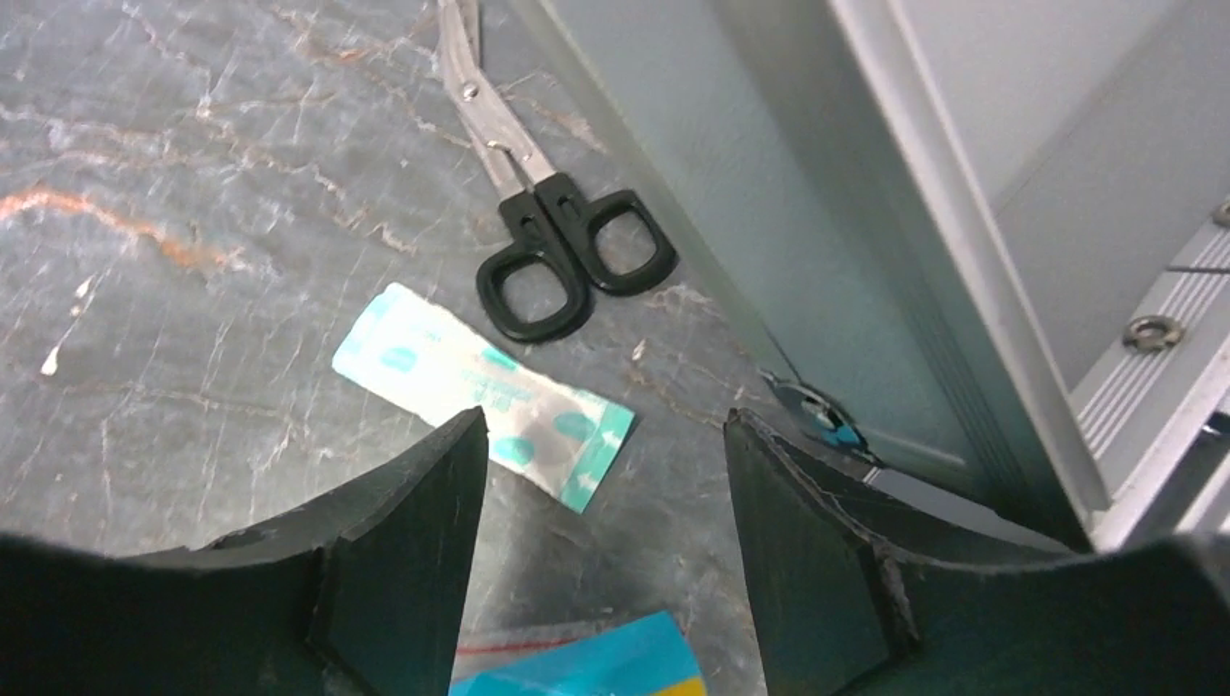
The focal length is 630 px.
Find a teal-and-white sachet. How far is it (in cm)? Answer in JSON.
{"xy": [412, 354], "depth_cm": 18.8}
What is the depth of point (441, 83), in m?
0.217
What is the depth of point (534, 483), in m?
0.179
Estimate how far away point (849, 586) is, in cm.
7.3
